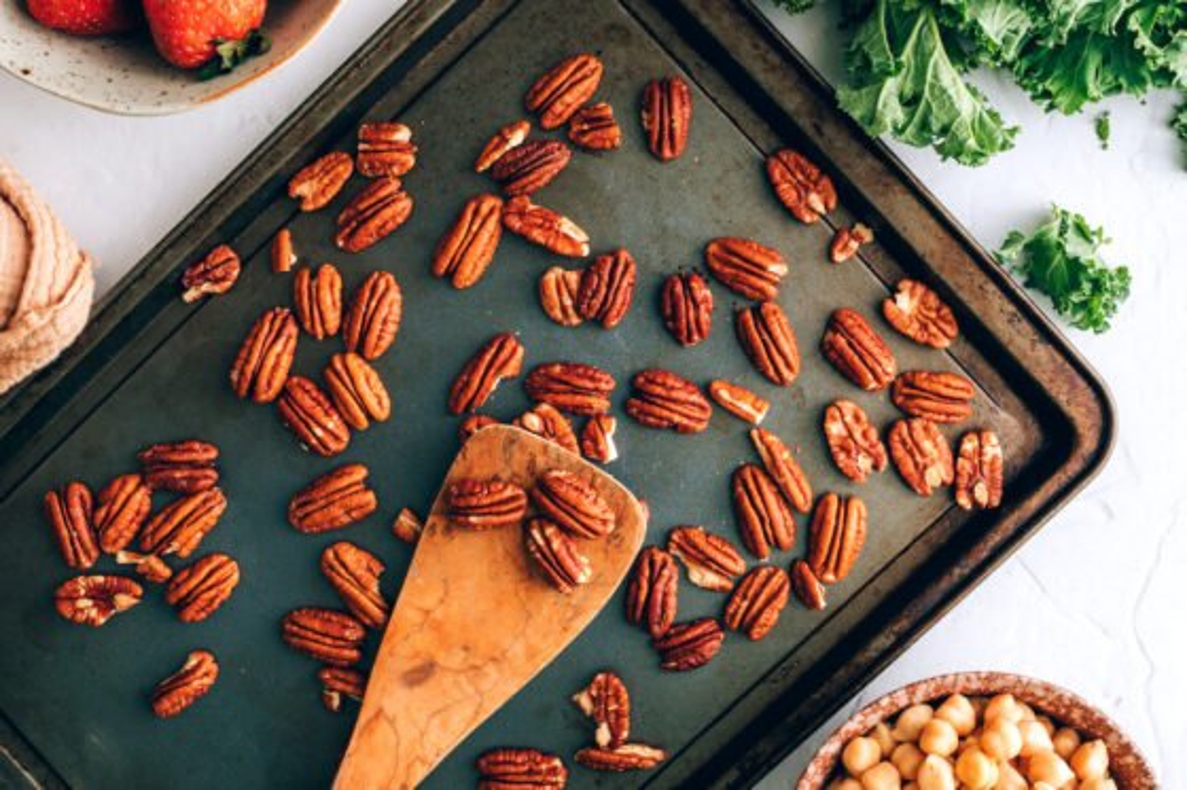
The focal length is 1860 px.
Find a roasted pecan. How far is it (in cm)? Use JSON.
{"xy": [469, 242], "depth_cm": 62.2}
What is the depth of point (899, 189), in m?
0.625
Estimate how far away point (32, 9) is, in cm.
58.3
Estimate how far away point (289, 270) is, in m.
0.623
